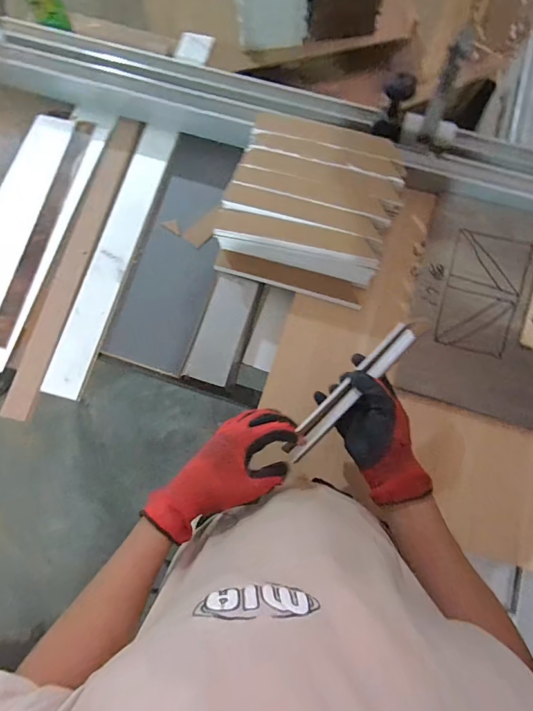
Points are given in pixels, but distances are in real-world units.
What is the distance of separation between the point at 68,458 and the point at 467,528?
4.372 feet

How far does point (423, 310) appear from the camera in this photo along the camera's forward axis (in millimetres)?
633

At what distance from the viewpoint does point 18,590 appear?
1.340 metres

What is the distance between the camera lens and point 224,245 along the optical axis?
665mm

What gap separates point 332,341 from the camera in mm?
655

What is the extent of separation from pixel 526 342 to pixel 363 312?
24.7 centimetres

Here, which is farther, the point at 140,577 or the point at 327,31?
the point at 327,31

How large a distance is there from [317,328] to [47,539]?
1325mm

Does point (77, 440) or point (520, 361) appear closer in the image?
point (520, 361)

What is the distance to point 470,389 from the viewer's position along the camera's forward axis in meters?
0.592

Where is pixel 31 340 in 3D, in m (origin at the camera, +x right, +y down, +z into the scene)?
(-0.390, -0.024, 0.668)

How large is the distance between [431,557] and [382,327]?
342 mm

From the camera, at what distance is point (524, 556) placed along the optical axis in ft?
1.811

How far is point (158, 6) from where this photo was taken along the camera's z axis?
1961mm

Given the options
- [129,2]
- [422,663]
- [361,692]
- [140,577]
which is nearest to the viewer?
[361,692]

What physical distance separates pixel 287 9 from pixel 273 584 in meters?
2.076

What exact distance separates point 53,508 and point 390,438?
4.561ft

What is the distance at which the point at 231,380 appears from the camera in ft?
2.152

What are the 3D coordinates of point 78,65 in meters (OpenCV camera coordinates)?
(-0.349, -0.539, 0.760)

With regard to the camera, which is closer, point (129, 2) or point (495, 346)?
point (495, 346)

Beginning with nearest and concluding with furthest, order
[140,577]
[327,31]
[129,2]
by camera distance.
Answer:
[140,577] → [327,31] → [129,2]

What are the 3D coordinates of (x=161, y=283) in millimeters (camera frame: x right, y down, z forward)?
(-190, -129, 725)

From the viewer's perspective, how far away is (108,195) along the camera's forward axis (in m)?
0.741
